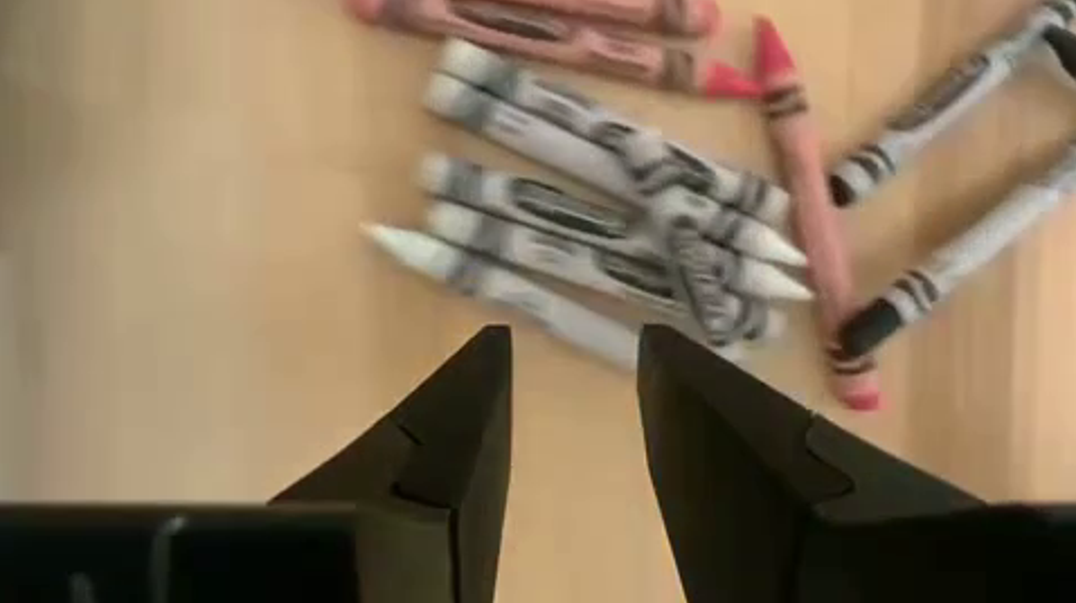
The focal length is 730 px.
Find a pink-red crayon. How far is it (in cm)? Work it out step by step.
Pixel: (784, 100)
Endpoints: (765, 19), (862, 408)
Size in the image = √((862 − 765)² + (408 − 19)²) = 401 px
Real size ≈ 9.3 cm
Depth = focal length × real size / size in the image = 730 × 9.3 / 401 = 16.9 cm
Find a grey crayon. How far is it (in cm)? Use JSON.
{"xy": [975, 77], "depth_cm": 16.9}
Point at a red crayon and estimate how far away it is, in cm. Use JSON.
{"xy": [395, 5], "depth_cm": 15.5}
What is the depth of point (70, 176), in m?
0.150
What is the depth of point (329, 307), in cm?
15.6
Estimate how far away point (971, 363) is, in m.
0.175
